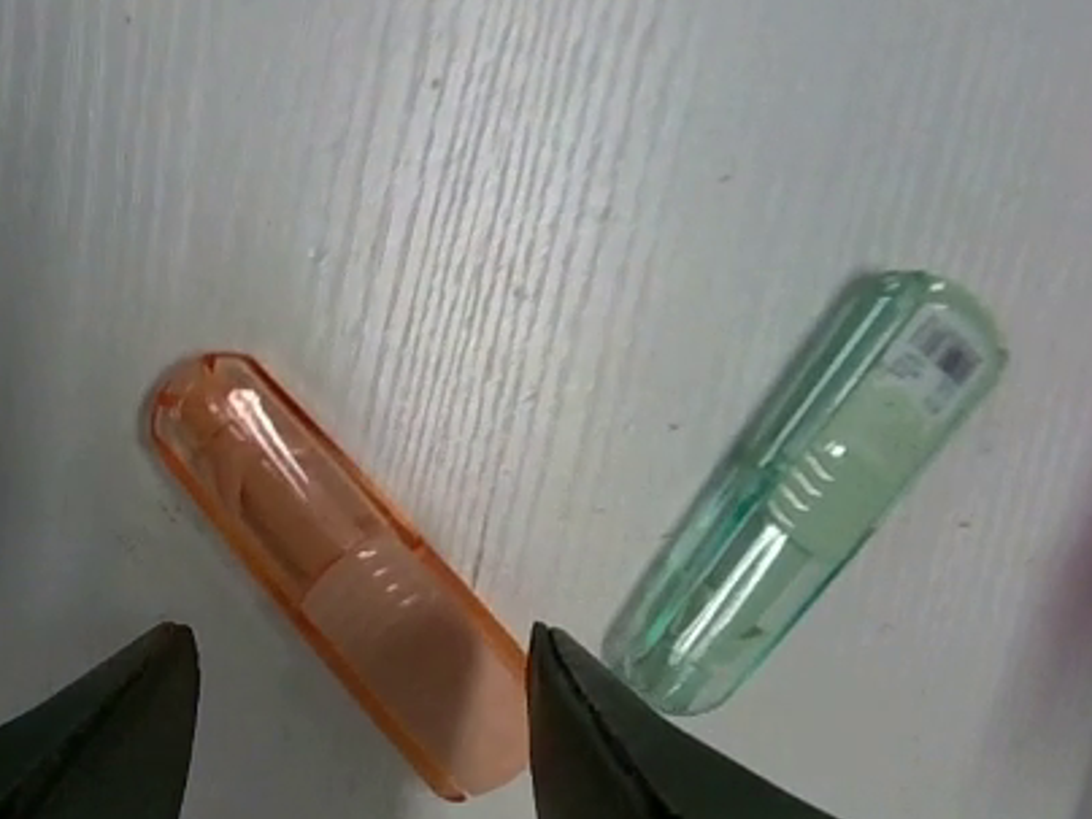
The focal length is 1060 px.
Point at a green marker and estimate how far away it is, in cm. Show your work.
Position in the image: (904, 355)
Opposite edges: (741, 441), (864, 542)
Size in pixels = sqrt((864 - 741)^2 + (542 - 441)^2) = 159 px
True size: about 2.7 cm
Depth = focal length * true size / size in pixels = 1060 * 2.7 / 159 = 18.0 cm
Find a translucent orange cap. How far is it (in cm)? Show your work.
Position in the image: (377, 598)
Opposite edges: (181, 369), (519, 770)
Size in pixels = sqrt((519 - 181)^2 + (770 - 369)^2) = 524 px
True size: about 8.5 cm
Depth = focal length * true size / size in pixels = 1060 * 8.5 / 524 = 17.2 cm
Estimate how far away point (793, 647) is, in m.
0.194
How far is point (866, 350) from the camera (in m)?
0.172
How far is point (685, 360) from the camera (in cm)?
17.7
